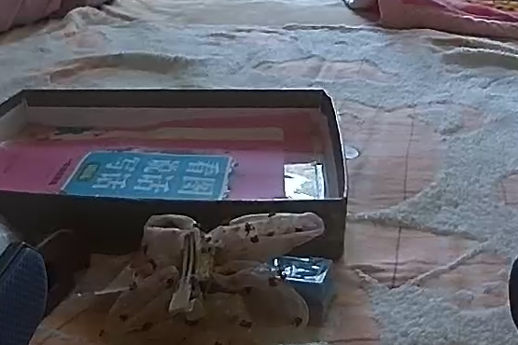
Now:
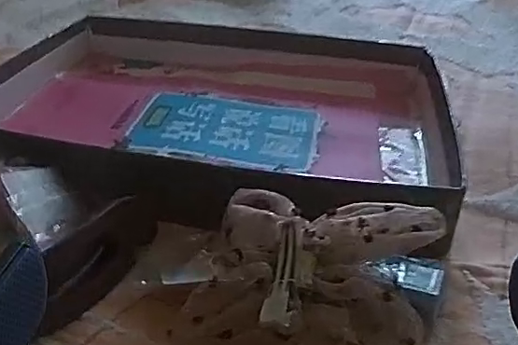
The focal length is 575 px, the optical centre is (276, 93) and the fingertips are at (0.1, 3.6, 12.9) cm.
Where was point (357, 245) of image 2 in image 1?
[245, 245]
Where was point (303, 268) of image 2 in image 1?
[202, 266]
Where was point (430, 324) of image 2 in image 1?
[321, 309]
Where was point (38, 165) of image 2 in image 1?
out of view
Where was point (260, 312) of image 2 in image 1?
[170, 303]
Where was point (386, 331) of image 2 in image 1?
[279, 314]
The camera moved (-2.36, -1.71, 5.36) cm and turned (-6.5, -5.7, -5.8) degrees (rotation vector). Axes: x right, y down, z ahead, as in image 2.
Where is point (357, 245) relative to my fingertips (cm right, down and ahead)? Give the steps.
Same point in image 1: (245, 245)
Lens distortion: small
Corrected for the turn = (245, 245) rotated by (6.5, 5.7, 5.8) degrees = (291, 176)
Parallax in y = 176 - 245 = -69 px
Pixels from centre = 176 - 93 = 83 px
Depth = (focal length · move down - pixels from centre · move ahead) / parallax = (575 · (-1.71) - 83 · 5.36) / (-69) = (-983.25 - 444.88) / (-69) = -1428.13 / (-69) = 20.7 cm
Right of the camera ≈ 3.0 cm
Down from the camera ≈ 5.7 cm
From the fingertips = (right, down, depth) - fingertips = (3.0, 5.7, 20.7) - (0.1, 3.6, 12.9) = (2.9, 2.1, 7.8) cm
Between the fingers? no
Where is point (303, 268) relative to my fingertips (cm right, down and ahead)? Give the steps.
Same point in image 1: (202, 266)
Lens distortion: small
Corrected for the turn = (202, 266) rotated by (6.5, 5.7, 5.8) degrees = (248, 191)
Parallax in y = 191 - 268 = -77 px
Pixels from centre = 191 - 93 = 98 px
Depth = (focal length · move down - pixels from centre · move ahead) / parallax = (575 · (-1.71) - 98 · 5.36) / (-77) = (-983.25 - 525.28) / (-77) = -1508.53 / (-77) = 19.6 cm
Right of the camera ≈ 1.0 cm
Down from the camera ≈ 6.2 cm
From the fingertips = (right, down, depth) - fingertips = (1.0, 6.2, 19.6) - (0.1, 3.6, 12.9) = (0.9, 2.6, 6.7) cm
Between the fingers? no
